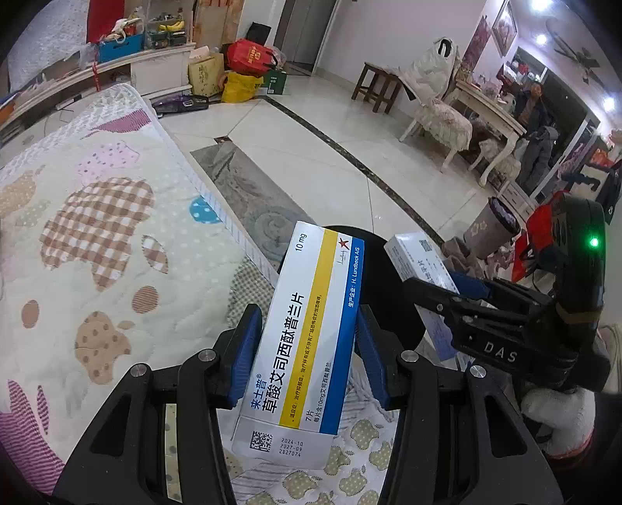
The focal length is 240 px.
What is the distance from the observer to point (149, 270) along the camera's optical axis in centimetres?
14.5

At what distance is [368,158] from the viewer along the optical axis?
4.513 feet

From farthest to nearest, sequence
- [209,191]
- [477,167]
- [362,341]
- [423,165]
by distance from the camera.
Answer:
1. [477,167]
2. [423,165]
3. [209,191]
4. [362,341]

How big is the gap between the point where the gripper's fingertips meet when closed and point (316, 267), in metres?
0.029

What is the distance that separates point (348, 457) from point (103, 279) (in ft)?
0.678

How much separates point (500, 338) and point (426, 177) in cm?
167.6

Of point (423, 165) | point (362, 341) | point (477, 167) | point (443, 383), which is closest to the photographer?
point (443, 383)

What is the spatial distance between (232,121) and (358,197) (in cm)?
91.8

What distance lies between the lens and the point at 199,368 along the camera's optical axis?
6.8 centimetres

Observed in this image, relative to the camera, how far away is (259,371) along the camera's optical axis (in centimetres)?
9.1

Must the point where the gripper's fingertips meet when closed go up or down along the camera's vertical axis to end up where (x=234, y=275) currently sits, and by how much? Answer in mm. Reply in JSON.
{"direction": "up", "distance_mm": 20}

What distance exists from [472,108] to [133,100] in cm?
258.2

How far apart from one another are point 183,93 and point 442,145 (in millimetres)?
2444

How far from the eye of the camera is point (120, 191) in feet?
0.568

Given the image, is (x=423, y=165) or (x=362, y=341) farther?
(x=423, y=165)

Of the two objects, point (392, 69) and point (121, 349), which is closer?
point (121, 349)

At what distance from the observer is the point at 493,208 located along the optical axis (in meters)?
0.937

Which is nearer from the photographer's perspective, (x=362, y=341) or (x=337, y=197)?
(x=362, y=341)

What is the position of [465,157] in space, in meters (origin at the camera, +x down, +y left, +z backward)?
(-1.108, -1.805, -2.142)

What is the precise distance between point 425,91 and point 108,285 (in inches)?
78.27

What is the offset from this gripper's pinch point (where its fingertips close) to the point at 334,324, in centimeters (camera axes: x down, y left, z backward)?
(-0.2, -1.3, 2.1)

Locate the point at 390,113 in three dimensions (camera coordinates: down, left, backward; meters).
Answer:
(-1.521, -0.889, -2.167)

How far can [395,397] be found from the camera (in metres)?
0.063

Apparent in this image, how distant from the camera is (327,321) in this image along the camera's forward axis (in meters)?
0.109

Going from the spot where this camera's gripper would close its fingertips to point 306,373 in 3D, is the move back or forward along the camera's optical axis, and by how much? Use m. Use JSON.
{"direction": "back", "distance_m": 0.036}

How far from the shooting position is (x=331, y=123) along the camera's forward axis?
5.172ft

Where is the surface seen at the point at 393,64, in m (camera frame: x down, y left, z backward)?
(-2.033, -0.920, -1.842)
